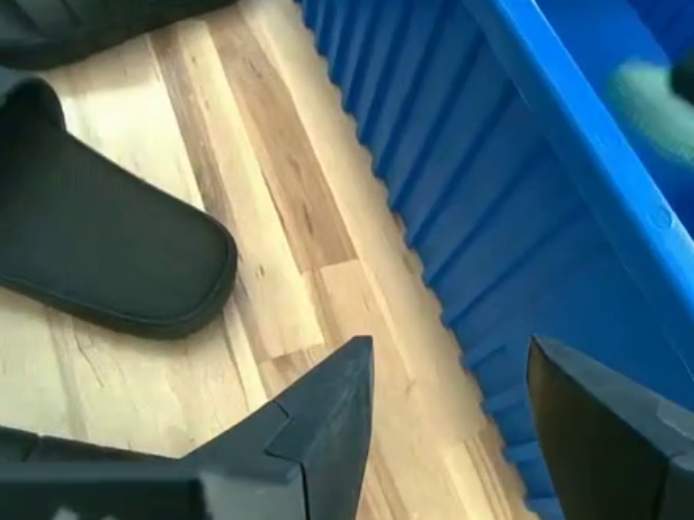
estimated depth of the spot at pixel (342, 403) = 7.5 centimeters.
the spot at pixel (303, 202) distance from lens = 36.6 centimeters.
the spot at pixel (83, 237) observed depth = 29.2 centimeters.
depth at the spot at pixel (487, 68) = 22.6 centimeters.
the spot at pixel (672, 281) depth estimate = 14.9 centimeters.
